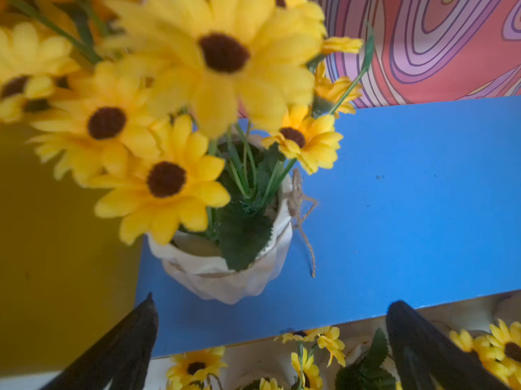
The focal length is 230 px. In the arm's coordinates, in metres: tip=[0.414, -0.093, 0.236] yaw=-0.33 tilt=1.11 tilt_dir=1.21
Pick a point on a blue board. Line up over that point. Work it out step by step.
Blue board: pixel (460, 192)
Going straight down, the gripper lands at: (264, 334)
Offset right in the image ~ 0.187 m
Offset up in the image ~ 0.108 m
Image right, in the arm's axes = (cos(yaw), sin(yaw)) = (cos(-0.33), sin(-0.33)) = (0.946, -0.324)
Image up, in the arm's axes = (-sin(yaw), cos(yaw)) = (0.324, 0.946)
Move = offset right * image right + offset up * image up = 0.187 * (0.946, -0.324) + 0.108 * (0.324, 0.946) = (0.212, 0.042) m
Goal = tip + move = (0.414, -0.093) + (0.212, 0.042) = (0.626, -0.051) m
Distance to move = sqrt(0.212**2 + 0.042**2) = 0.216 m
Lined up before the move (within 0.02 m)? 0.216 >= 0.02, so no
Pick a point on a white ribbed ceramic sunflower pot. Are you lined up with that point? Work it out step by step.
White ribbed ceramic sunflower pot: pixel (200, 272)
Going straight down, the gripper lands at: (264, 334)
Offset right in the image ~ -0.032 m
Offset up in the image ~ 0.016 m
Image right, in the arm's axes = (cos(yaw), sin(yaw)) = (cos(-0.33), sin(-0.33)) = (0.946, -0.324)
Image up, in the arm's axes = (-sin(yaw), cos(yaw)) = (0.324, 0.946)
Move = offset right * image right + offset up * image up = -0.032 * (0.946, -0.324) + 0.016 * (0.324, 0.946) = (-0.025, 0.026) m
Goal = tip + move = (0.414, -0.093) + (-0.025, 0.026) = (0.389, -0.067) m
Distance to move = sqrt((-0.025)**2 + 0.026**2) = 0.036 m
Lined up (within 0.02 m)? 0.036 >= 0.02, so no
